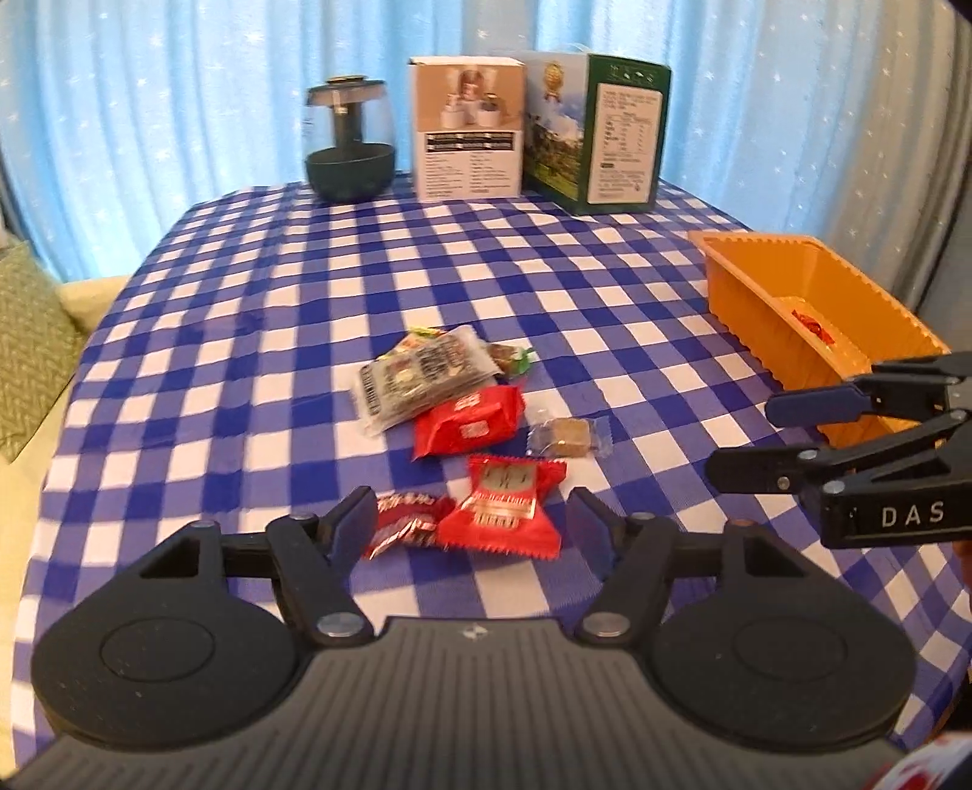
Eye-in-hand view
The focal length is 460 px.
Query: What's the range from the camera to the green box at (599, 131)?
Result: Approx. 17.9 in
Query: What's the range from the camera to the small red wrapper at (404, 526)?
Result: Approx. 7.9 in
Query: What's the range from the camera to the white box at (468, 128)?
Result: Approx. 19.6 in
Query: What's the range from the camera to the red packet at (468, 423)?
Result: Approx. 9.4 in
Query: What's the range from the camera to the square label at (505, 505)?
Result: Approx. 7.4 in
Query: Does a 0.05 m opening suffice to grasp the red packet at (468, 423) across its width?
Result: Yes
